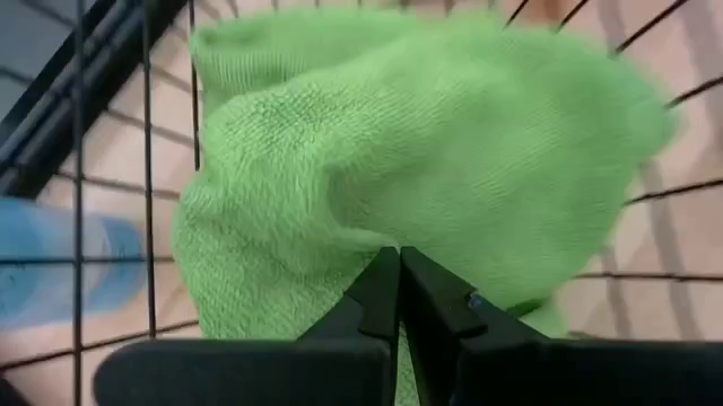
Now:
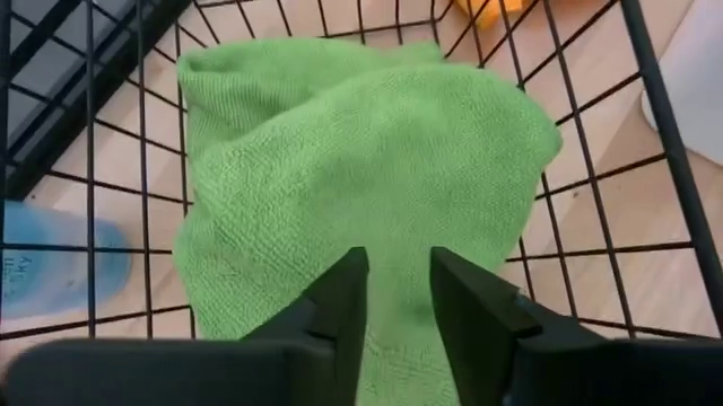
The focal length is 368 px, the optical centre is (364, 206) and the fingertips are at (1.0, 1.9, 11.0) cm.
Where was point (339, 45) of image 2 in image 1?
[378, 13]
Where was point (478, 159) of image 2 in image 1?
[561, 143]
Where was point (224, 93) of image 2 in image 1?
[243, 68]
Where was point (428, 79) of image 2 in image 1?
[497, 42]
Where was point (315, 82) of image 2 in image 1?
[351, 52]
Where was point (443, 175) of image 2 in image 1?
[515, 158]
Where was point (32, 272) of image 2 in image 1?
[29, 281]
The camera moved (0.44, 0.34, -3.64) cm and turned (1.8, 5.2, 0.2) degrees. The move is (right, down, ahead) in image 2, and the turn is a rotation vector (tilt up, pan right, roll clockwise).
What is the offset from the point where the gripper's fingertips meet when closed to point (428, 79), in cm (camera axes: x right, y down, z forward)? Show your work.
In image 1: (497, 42)
Lens distortion: small
Without the rotation = (497, 42) rotated by (-1.8, -5.2, -0.2) degrees = (458, 60)
Disparity in x = 458 - 428 = 30 px
Pixels from centre = 458 - 364 = 94 px
Depth = (focal length * move right - pixels from centre * move ahead) / disparity = (368 * 0.44 - 94 * (-3.64)) / 30 = (161.92 - (-342.16)) / 30 = 504.08 / 30 = 16.8 cm
Right of the camera = (x - centre x) * depth / focal length = (428 - 364) * 16.8 / 368 = 2.9 cm
Down from the camera = (y - centre y) * depth / focal length = (79 - 206) * 16.8 / 368 = -5.8 cm
From the fingertips = (right, down, depth) - fingertips = (2.9, -5.8, 16.8) - (1.0, 1.9, 11.0) = (1.9, -7.7, 5.8) cm
Between the fingers? no
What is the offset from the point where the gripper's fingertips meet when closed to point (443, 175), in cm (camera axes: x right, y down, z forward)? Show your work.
In image 1: (515, 158)
Lens distortion: small
Without the rotation = (515, 158) rotated by (-1.8, -5.2, -0.2) degrees = (477, 171)
Disparity in x = 477 - 443 = 34 px
Pixels from centre = 477 - 364 = 113 px
Depth = (focal length * move right - pixels from centre * move ahead) / disparity = (368 * 0.44 - 113 * (-3.64)) / 34 = (161.92 - (-411.32)) / 34 = 573.24 / 34 = 16.9 cm
Right of the camera = (x - centre x) * depth / focal length = (443 - 364) * 16.9 / 368 = 3.6 cm
Down from the camera = (y - centre y) * depth / focal length = (175 - 206) * 16.9 / 368 = -1.4 cm
From the fingertips = (right, down, depth) - fingertips = (3.6, -1.4, 16.9) - (1.0, 1.9, 11.0) = (2.6, -3.3, 5.9) cm
Between the fingers? no
